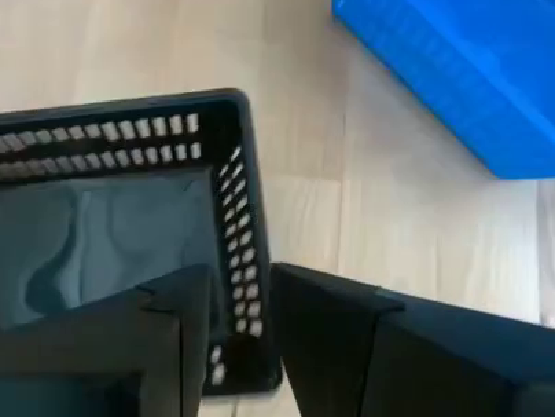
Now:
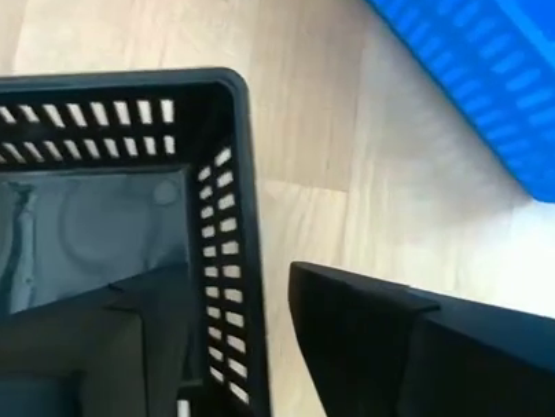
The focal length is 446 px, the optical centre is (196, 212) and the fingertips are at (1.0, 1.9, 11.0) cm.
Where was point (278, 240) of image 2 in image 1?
[286, 224]
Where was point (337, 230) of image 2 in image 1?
[334, 214]
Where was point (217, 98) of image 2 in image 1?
[228, 113]
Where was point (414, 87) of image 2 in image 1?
[392, 93]
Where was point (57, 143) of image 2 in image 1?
[107, 154]
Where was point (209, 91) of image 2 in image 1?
[223, 107]
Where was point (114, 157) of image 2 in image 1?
[153, 163]
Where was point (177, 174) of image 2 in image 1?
[204, 173]
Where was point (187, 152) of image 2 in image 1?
[210, 155]
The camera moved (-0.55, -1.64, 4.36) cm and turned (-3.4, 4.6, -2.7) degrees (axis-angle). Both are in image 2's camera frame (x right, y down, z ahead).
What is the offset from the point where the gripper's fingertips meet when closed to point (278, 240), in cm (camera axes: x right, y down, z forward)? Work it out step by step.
In image 1: (286, 224)
Lens distortion: small
With the camera's turn undone = (286, 224) rotated by (3.4, -4.6, 2.7) degrees = (249, 201)
Parallax in y = 201 − 240 = -39 px
Pixels from centre = 201 − 212 = -11 px
Depth = (focal length × move down − pixels from centre × move ahead) ÷ parallax = (446 × (-1.64) − (-11) × 4.36) ÷ (-39) = (-731.44 − (-47.96)) ÷ (-39) = -683.48 ÷ (-39) = 17.5 cm
Right of the camera = (x − centre x) × depth ÷ focal length = (278 − 196) × 17.5 ÷ 446 = 3.2 cm
Down from the camera = (y − centre y) × depth ÷ focal length = (240 − 212) × 17.5 ÷ 446 = 1.1 cm
Offset = (right, down, depth) − fingertips = (3.2, 1.1, 17.5) − (1.0, 1.9, 11.0) = (2.2, -0.8, 6.5) cm
If I closed now, would that point be between the fingertips? no
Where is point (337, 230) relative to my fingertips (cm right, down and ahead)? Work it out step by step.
In image 1: (334, 214)
Lens distortion: small
With the camera's turn undone = (334, 214) rotated by (3.4, -4.6, 2.7) degrees = (296, 193)
Parallax in x = 296 − 337 = -41 px
Pixels from centre = 296 − 196 = 100 px
Depth = (focal length × move right − pixels from centre × move ahead) ÷ parallax = (446 × (-0.55) − 100 × 4.36) ÷ (-41) = (-245.3 − 436) ÷ (-41) = -681.3 ÷ (-41) = 16.6 cm
Right of the camera = (x − centre x) × depth ÷ focal length = (337 − 196) × 16.6 ÷ 446 = 5.2 cm
Down from the camera = (y − centre y) × depth ÷ focal length = (230 − 212) × 16.6 ÷ 446 = 0.7 cm
Offset = (right, down, depth) − fingertips = (5.2, 0.7, 16.6) − (1.0, 1.9, 11.0) = (4.2, -1.2, 5.6) cm
If I closed now, would that point be between the fingertips? no
